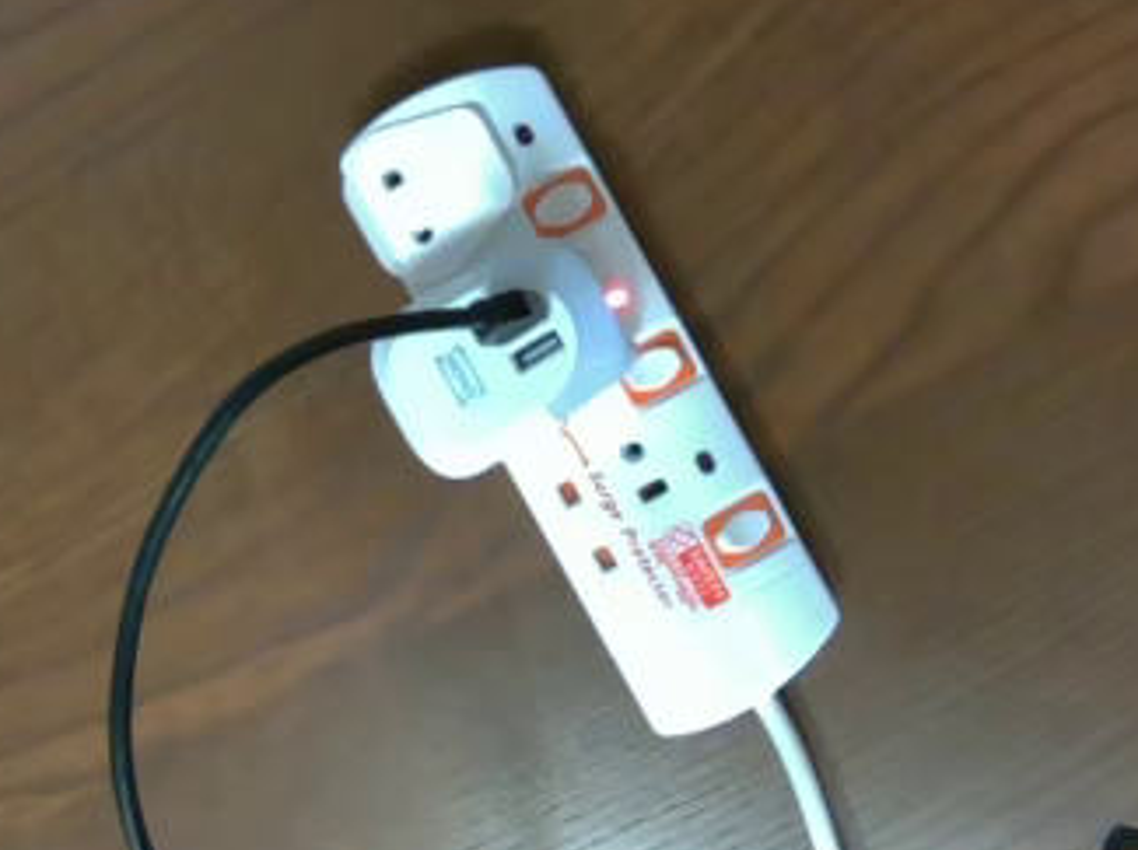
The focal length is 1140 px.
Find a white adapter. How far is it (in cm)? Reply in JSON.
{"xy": [474, 190], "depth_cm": 32.8}
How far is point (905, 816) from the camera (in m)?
0.360
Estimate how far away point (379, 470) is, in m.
0.380
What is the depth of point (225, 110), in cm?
37.3
